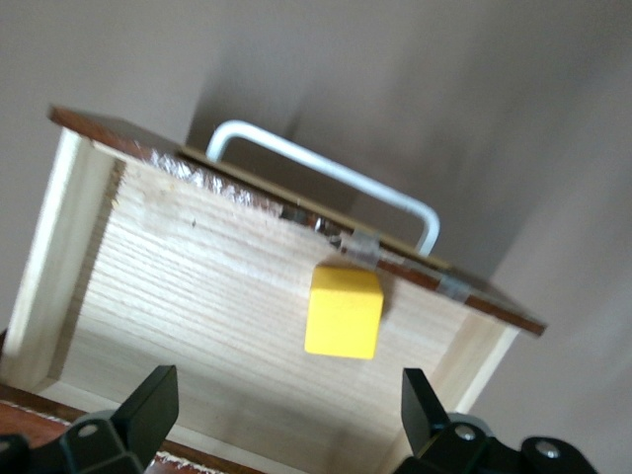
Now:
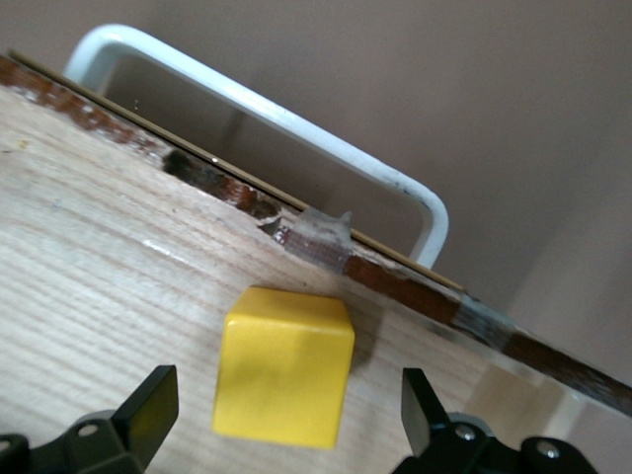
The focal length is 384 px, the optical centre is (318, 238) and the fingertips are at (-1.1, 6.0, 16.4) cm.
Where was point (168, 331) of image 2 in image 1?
[266, 295]
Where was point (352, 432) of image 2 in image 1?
[383, 352]
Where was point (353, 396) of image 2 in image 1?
[383, 330]
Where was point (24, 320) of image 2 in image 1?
[181, 292]
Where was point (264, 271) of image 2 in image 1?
[324, 256]
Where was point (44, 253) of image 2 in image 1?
[189, 252]
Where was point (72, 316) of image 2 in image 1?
[209, 289]
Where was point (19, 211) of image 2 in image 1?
[173, 228]
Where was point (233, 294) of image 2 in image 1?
[306, 271]
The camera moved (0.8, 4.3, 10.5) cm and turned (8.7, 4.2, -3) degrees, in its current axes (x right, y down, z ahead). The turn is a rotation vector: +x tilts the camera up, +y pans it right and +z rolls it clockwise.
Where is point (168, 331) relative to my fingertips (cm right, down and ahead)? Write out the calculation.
In image 1: (266, 295)
Lens distortion: small
With the camera's turn undone = (266, 295) rotated by (-8.7, -4.2, 3) degrees = (230, 354)
Shift in x = 230 - 168 = 62 px
Pixels from centre = 230 - 318 = -88 px
Depth = (focal length · move right - pixels from centre · move ahead) / shift = (384 · 0.8 - (-88) · 10.5) / 62 = (307.2 - (-924)) / 62 = 1231.2 / 62 = 19.9 cm
Right of the camera = (x - centre x) · depth / focal length = (168 - 318) · 19.9 / 384 = -7.8 cm
Down from the camera = (y - centre y) · depth / focal length = (331 - 238) · 19.9 / 384 = 4.8 cm
Offset = (right, down, depth) - fingertips = (-7.8, 4.8, 19.9) - (-1.1, 6.0, 16.4) = (-6.7, -1.2, 3.5) cm
Is that point where the fingertips would close? no
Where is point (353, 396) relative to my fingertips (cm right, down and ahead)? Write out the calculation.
In image 1: (383, 330)
Lens distortion: small
With the camera's turn undone = (383, 330) rotated by (-8.7, -4.2, 3) degrees = (350, 396)
Shift in x = 350 - 353 = -3 px, too small to triangulate
Estimated depth ≈ 19.7 cm
Right of the camera = (x - centre x) · depth / focal length = (353 - 318) · 19.7 / 384 = 1.8 cm
Down from the camera = (y - centre y) · depth / focal length = (396 - 238) · 19.7 / 384 = 8.1 cm
Offset = (right, down, depth) - fingertips = (1.8, 8.1, 19.7) - (-1.1, 6.0, 16.4) = (2.9, 2.1, 3.3) cm
Is that point where the fingertips would close? no
